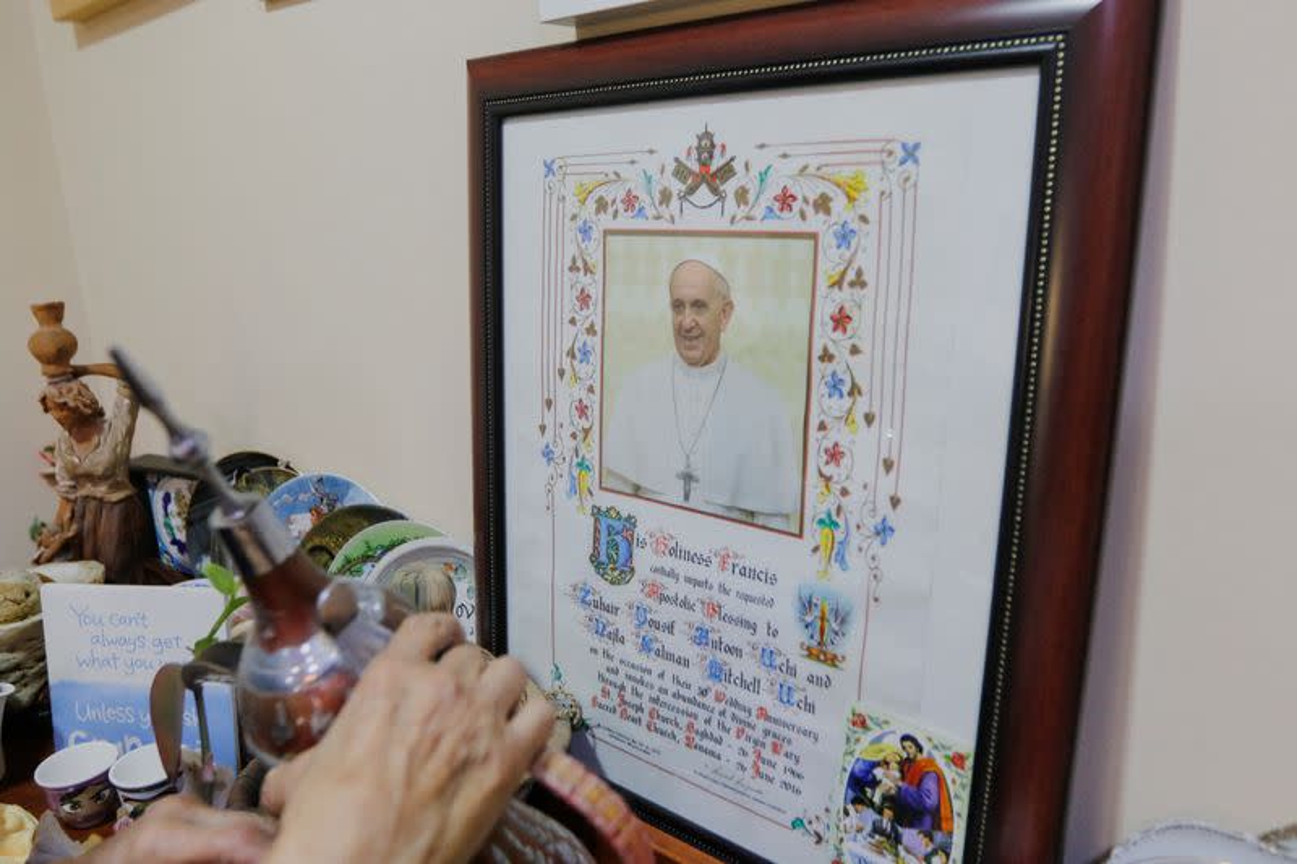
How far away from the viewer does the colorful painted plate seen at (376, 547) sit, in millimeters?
Approximately 731 millimeters
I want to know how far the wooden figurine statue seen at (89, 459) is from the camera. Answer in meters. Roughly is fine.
Approximately 0.88 meters
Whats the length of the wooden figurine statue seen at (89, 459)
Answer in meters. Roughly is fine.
Approximately 0.23 meters
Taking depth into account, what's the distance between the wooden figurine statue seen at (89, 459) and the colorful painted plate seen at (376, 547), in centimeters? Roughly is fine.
Approximately 31 centimeters
